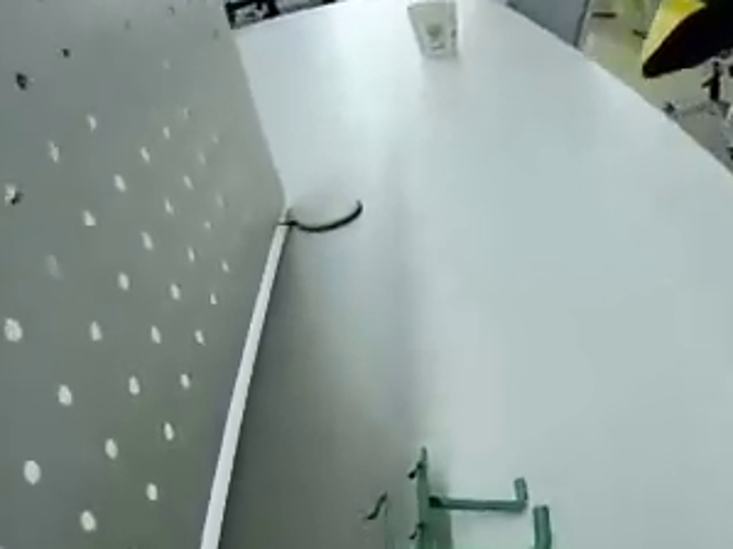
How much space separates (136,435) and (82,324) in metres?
0.043

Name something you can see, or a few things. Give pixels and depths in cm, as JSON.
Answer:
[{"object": "white desk", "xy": [663, 319], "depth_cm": 23.5}]

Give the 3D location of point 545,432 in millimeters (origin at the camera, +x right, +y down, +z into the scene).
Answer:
(75, 64, 199)

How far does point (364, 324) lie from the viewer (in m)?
0.277

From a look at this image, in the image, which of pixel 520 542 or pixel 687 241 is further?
pixel 687 241

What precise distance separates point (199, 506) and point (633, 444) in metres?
0.180

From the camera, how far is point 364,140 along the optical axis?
19.11 inches

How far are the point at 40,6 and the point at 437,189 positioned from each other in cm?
29.9

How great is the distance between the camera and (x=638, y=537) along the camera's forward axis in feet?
0.500

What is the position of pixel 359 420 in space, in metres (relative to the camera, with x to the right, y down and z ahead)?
(-0.003, 0.065, 0.226)

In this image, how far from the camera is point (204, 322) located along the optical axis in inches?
8.91

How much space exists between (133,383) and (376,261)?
0.186 meters

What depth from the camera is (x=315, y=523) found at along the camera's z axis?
0.188 m

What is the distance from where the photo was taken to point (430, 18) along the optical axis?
26.36 inches

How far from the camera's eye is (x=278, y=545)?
0.183m

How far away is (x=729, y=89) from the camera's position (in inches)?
89.86

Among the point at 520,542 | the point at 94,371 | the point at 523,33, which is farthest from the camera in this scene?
the point at 523,33

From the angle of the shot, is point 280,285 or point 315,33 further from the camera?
point 315,33
